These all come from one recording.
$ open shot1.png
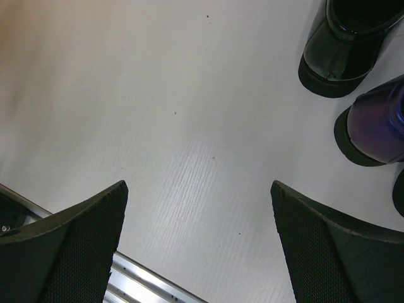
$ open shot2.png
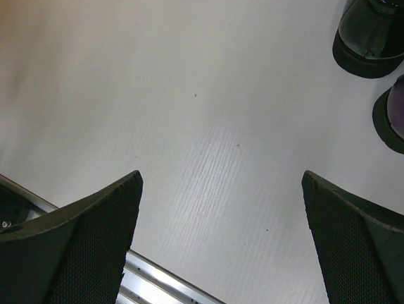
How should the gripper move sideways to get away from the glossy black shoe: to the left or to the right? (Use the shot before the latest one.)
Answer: Left
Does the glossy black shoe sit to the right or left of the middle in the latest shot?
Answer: Right
